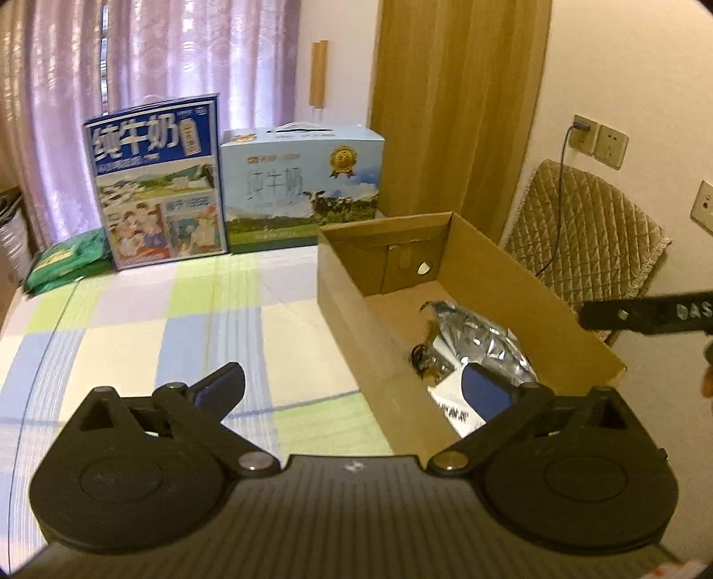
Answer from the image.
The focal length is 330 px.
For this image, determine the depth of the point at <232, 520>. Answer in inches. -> 1.7
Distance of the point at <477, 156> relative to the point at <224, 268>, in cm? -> 67.1
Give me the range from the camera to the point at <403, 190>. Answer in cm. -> 77.2
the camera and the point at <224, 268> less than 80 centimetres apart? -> Yes.
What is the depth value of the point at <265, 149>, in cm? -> 47.8
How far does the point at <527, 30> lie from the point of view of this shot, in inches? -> 22.9
